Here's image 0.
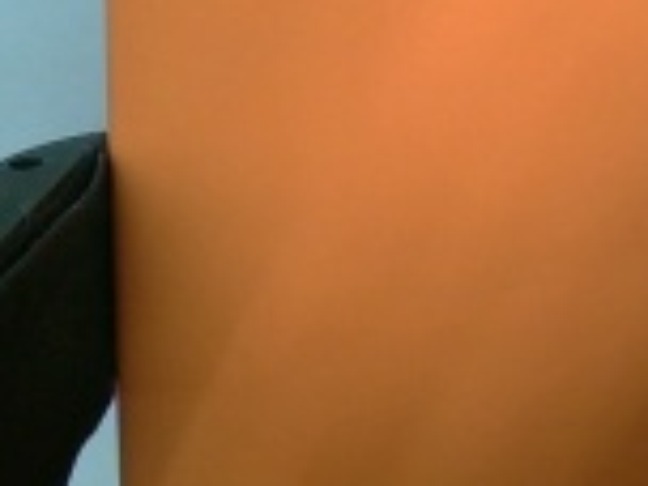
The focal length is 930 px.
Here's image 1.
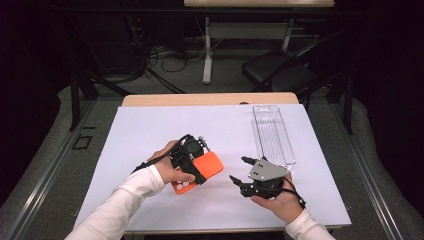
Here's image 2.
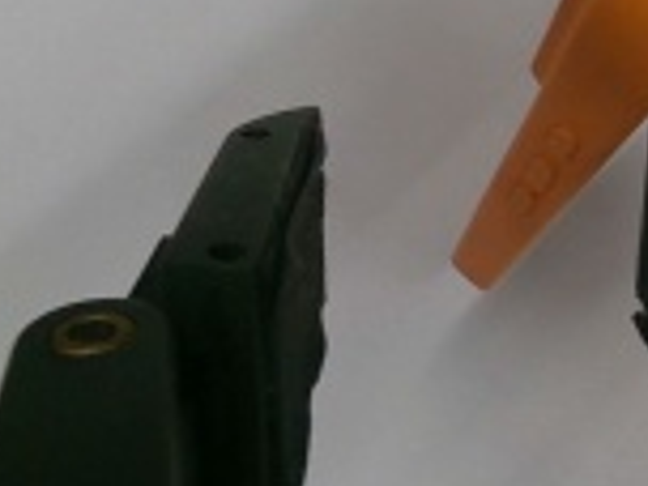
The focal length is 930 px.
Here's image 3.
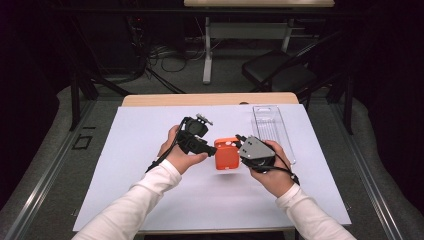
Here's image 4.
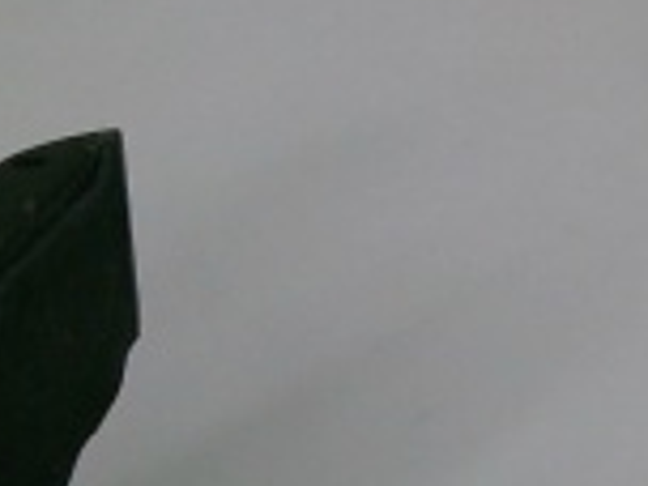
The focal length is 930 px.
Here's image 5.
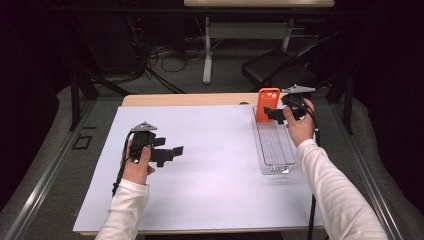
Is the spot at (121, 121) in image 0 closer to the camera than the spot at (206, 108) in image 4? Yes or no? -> Yes
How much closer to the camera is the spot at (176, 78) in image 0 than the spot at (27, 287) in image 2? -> 166 mm
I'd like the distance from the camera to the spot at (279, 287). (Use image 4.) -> 251 mm
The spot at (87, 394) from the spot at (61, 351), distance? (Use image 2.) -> 7 mm
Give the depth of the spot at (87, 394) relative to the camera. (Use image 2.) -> 72 mm
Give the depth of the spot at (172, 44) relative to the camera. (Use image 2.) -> 262 mm
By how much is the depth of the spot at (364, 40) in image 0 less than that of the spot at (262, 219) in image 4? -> 180 mm
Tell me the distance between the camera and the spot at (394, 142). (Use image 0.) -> 82 mm
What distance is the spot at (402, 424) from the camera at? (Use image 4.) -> 239 mm
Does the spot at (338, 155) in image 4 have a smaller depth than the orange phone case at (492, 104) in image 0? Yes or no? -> No
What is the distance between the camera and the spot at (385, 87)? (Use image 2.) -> 260 mm
